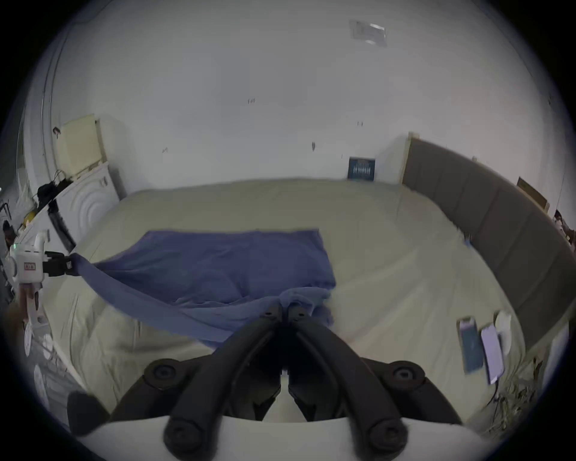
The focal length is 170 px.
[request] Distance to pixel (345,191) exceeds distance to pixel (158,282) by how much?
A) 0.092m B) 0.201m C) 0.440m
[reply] C
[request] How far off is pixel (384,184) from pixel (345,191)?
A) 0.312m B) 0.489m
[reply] A
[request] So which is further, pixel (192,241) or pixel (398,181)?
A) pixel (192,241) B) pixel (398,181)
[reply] B
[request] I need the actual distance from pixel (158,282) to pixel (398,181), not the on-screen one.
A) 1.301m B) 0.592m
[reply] A
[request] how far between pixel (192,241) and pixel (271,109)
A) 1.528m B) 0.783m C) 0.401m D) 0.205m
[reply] B
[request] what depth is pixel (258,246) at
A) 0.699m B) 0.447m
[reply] B
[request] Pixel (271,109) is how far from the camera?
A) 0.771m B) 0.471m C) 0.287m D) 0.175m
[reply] A
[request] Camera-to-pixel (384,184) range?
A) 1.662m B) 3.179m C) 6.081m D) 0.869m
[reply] D
